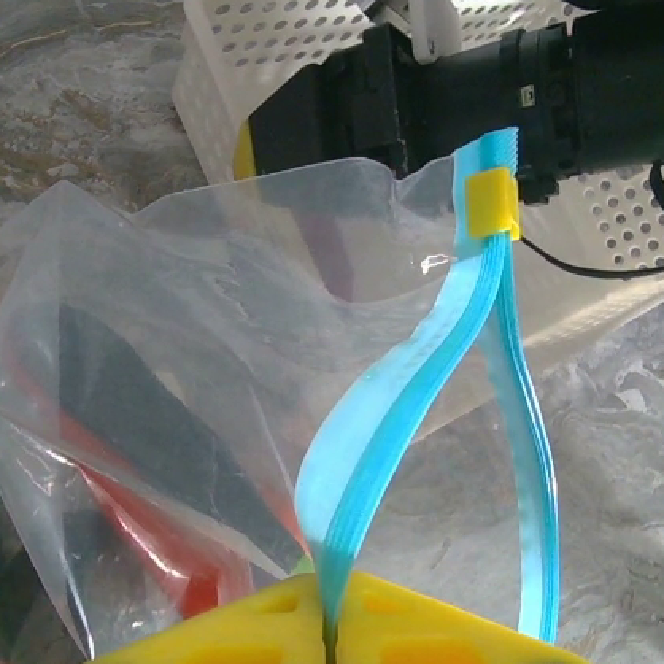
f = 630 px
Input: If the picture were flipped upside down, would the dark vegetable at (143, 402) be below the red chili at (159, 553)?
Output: Yes
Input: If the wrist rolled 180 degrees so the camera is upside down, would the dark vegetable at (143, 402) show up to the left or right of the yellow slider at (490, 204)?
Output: Right
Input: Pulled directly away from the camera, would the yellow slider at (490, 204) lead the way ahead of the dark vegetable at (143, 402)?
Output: No
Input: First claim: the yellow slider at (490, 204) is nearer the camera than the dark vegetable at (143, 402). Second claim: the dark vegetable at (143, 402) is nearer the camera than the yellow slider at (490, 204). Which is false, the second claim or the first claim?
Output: The second claim
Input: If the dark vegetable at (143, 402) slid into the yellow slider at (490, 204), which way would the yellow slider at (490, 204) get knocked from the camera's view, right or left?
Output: Right
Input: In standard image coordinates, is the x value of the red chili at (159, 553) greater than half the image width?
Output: No
